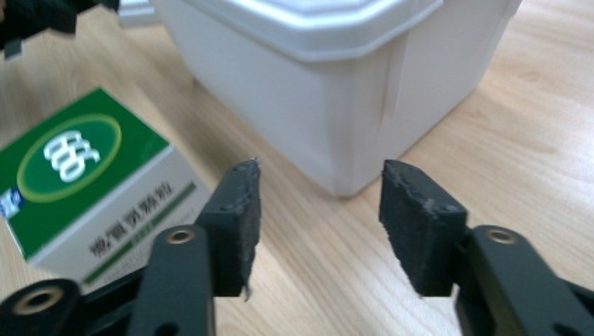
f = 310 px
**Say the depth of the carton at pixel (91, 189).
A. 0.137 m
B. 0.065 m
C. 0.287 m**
A. 0.137 m

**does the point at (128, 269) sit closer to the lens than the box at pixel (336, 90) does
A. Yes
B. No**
B. No

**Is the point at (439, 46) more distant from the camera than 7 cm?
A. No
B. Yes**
B. Yes

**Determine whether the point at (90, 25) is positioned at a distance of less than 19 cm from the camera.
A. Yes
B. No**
B. No

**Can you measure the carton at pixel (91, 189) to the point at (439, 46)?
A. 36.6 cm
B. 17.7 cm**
B. 17.7 cm

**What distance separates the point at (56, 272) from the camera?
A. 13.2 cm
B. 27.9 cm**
A. 13.2 cm

